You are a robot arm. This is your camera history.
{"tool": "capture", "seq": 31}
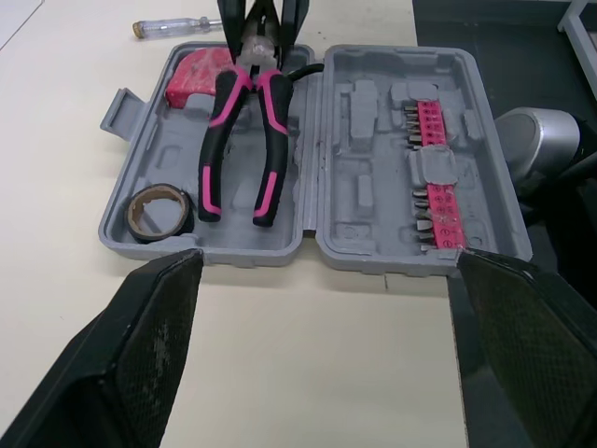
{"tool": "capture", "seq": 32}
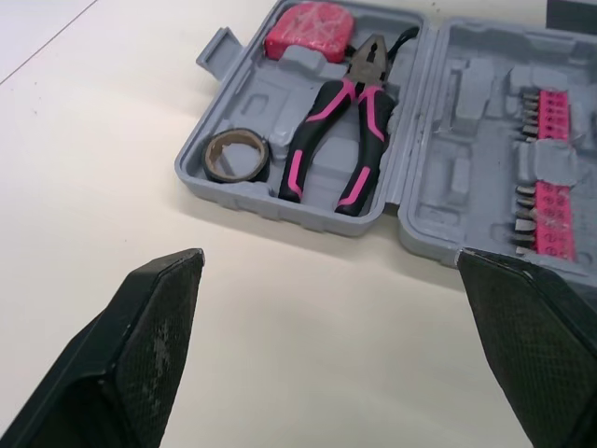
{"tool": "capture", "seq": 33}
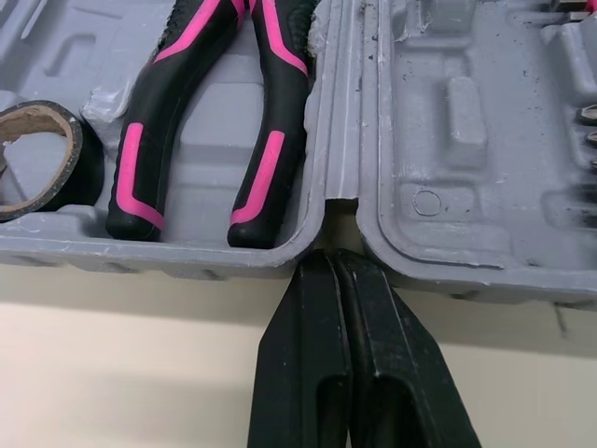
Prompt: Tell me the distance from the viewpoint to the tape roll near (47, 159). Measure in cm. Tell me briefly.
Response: Roughly 11.0 cm from the viewpoint.

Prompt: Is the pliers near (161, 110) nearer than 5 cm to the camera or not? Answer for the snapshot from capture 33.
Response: No.

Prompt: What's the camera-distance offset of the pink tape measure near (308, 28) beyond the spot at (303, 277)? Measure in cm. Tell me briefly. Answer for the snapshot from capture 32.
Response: 8.1 cm, approximately.

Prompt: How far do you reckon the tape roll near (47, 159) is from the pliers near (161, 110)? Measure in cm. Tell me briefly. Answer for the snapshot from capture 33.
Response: Close to 3.9 cm.

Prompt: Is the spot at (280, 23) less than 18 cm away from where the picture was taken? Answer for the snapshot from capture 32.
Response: No.

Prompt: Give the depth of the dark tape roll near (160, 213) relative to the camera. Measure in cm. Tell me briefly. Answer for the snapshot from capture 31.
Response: Its depth is about 22.7 cm.

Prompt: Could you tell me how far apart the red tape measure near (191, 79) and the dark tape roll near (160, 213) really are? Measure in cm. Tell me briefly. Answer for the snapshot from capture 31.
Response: Approximately 11.9 cm.

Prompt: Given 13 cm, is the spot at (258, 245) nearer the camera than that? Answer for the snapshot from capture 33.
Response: Yes.

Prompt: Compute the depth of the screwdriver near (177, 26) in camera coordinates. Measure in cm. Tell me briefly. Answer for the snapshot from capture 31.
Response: It's 35.1 cm away.

